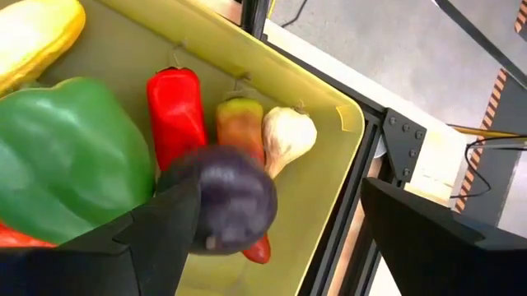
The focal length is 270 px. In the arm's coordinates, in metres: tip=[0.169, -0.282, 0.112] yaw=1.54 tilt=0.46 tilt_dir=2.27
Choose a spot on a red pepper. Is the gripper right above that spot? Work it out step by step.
Red pepper: pixel (175, 106)
Going straight down, the gripper lands at: (257, 176)
Gap right in the picture ≈ -0.039 m
Gap up in the picture ≈ 0.040 m
Picture right, in the arm's axes = (cos(yaw), sin(yaw)) = (cos(1.54), sin(1.54)) = (0.031, 1.000)
Picture up, in the arm's axes = (-sin(yaw), cos(yaw)) = (-1.000, 0.031)
Move = gap right * picture right + gap up * picture up = -0.039 * (0.031, 1.000) + 0.040 * (-1.000, 0.031) = (-0.041, -0.038) m
Target = tip + move = (0.169, -0.282) + (-0.041, -0.038) = (0.128, -0.320) m
Distance to move = sqrt((-0.041)^2 + (-0.038)^2) = 0.056 m
Lined up (within 0.02 m)? 0.056 >= 0.02, so no
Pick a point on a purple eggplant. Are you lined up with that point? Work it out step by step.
Purple eggplant: pixel (227, 201)
Going straight down, the gripper lands at: (257, 176)
Gap right in the picture ≈ -0.017 m
Gap up in the picture ≈ -0.012 m
Picture right, in the arm's axes = (cos(yaw), sin(yaw)) = (cos(1.54), sin(1.54)) = (0.031, 1.000)
Picture up, in the arm's axes = (-sin(yaw), cos(yaw)) = (-1.000, 0.031)
Move = gap right * picture right + gap up * picture up = -0.017 * (0.031, 1.000) + (-0.012) * (-1.000, 0.031) = (0.011, -0.017) m
Target = tip + move = (0.169, -0.282) + (0.011, -0.017) = (0.180, -0.299) m
Distance to move = sqrt(0.011^2 + (-0.017)^2) = 0.02025 m
Lined up (within 0.02 m)? 0.02025 >= 0.02, so no
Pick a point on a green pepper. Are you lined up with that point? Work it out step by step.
Green pepper: pixel (66, 155)
Going straight down, the gripper lands at: (257, 176)
Gap right in the picture ≈ -0.088 m
Gap up in the picture ≈ 0.014 m
Picture right, in the arm's axes = (cos(yaw), sin(yaw)) = (cos(1.54), sin(1.54)) = (0.031, 1.000)
Picture up, in the arm's axes = (-sin(yaw), cos(yaw)) = (-1.000, 0.031)
Move = gap right * picture right + gap up * picture up = -0.088 * (0.031, 1.000) + 0.014 * (-1.000, 0.031) = (-0.017, -0.088) m
Target = tip + move = (0.169, -0.282) + (-0.017, -0.088) = (0.152, -0.370) m
Distance to move = sqrt((-0.017)^2 + (-0.088)^2) = 0.090 m
Lined up (within 0.02 m)? 0.090 >= 0.02, so no
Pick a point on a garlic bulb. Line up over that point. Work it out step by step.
Garlic bulb: pixel (288, 136)
Going straight down, the gripper lands at: (257, 176)
Gap right in the picture ≈ 0.041 m
Gap up in the picture ≈ 0.020 m
Picture right, in the arm's axes = (cos(yaw), sin(yaw)) = (cos(1.54), sin(1.54)) = (0.031, 1.000)
Picture up, in the arm's axes = (-sin(yaw), cos(yaw)) = (-1.000, 0.031)
Move = gap right * picture right + gap up * picture up = 0.041 * (0.031, 1.000) + 0.020 * (-1.000, 0.031) = (-0.019, 0.042) m
Target = tip + move = (0.169, -0.282) + (-0.019, 0.042) = (0.150, -0.240) m
Distance to move = sqrt((-0.019)^2 + 0.042^2) = 0.046 m
Lined up already (within 0.02 m)? 0.046 >= 0.02, so no
